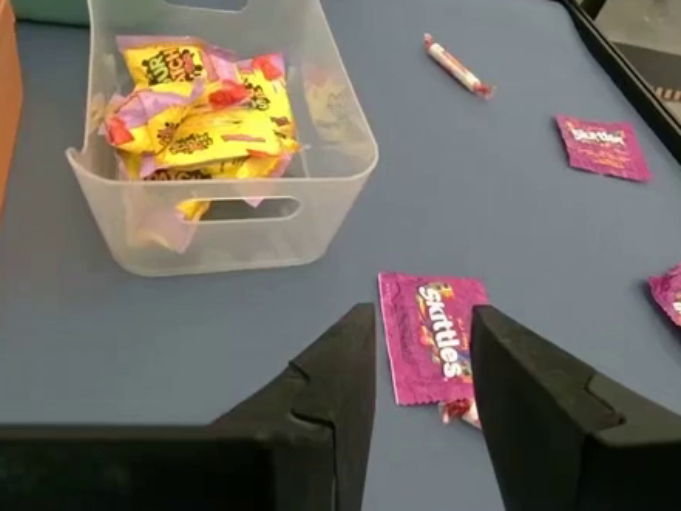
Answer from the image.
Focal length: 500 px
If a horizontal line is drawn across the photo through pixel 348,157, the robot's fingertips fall below it.
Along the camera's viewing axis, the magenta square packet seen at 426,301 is 12.1in out.
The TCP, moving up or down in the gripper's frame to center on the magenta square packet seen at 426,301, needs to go 3.6in down.
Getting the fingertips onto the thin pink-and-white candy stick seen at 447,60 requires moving 2.1in to the right, 1.7in up and 16.3in forward.
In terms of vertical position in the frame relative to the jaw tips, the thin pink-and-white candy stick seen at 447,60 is further up.
